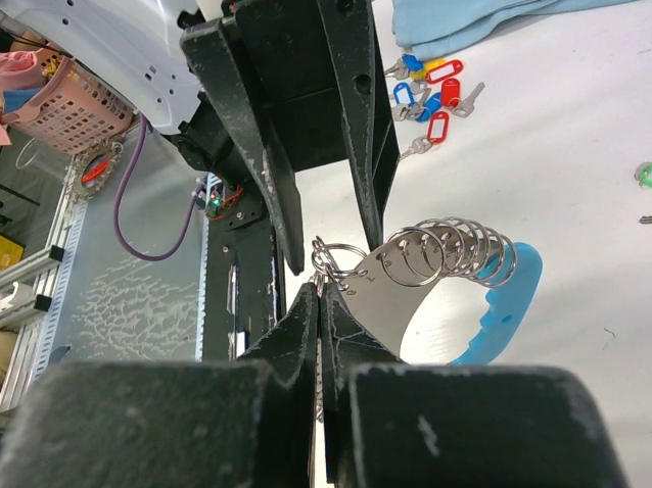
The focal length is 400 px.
Query: Which has more distance from the camera: the surface at x=464, y=257 or the surface at x=115, y=286?
Options: the surface at x=464, y=257 | the surface at x=115, y=286
Result: the surface at x=115, y=286
Query: From the camera, how far is the surface at x=638, y=198?
Options: 35 centimetres | 52 centimetres
Result: 35 centimetres
Query: What's the depth to the surface at x=95, y=450?
Options: 3 centimetres | 2 centimetres
Result: 3 centimetres
Query: nearer the camera? the surface at x=448, y=458 or the surface at x=634, y=101
Options: the surface at x=634, y=101 | the surface at x=448, y=458
Result: the surface at x=448, y=458
Query: what is distance of the surface at x=32, y=236 to the camera
Options: 275 centimetres | 516 centimetres
Result: 275 centimetres
Query: Estimate the distance that separates the surface at x=95, y=450 and the surface at x=638, y=198.
Options: 445 centimetres | 206 centimetres | 95 centimetres | 44 centimetres
Result: 44 centimetres
Query: Find the distance between the surface at x=448, y=458 and the surface at x=32, y=236.
Options: 341 centimetres | 164 centimetres | 1464 centimetres | 706 centimetres
Result: 341 centimetres
